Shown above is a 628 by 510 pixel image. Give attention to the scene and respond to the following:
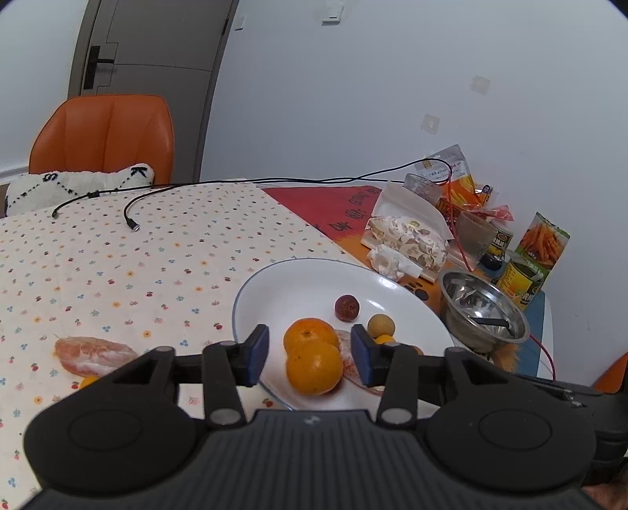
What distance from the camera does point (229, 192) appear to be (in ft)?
1.71

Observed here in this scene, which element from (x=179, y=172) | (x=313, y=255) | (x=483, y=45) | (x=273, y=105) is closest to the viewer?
(x=313, y=255)

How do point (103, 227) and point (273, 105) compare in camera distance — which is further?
point (273, 105)

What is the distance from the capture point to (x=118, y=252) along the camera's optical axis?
291 mm

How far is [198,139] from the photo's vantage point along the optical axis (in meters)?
1.60

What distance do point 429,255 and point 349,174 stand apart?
639 mm

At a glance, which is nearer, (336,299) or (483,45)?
(336,299)

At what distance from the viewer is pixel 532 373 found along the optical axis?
297mm

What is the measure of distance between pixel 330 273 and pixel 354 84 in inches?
33.66

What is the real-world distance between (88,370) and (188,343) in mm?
91

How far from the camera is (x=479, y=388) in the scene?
0.210 feet

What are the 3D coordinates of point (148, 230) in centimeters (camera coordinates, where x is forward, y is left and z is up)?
(34.7, 22.0, 4.3)

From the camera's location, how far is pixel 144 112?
654 millimetres

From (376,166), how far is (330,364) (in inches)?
32.70

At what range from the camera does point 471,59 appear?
591 millimetres

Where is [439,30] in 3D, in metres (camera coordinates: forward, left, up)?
(0.616, -0.389, 0.711)

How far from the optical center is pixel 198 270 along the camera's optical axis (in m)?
0.31

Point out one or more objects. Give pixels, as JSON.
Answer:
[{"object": "small orange fruit", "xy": [87, 381]}]
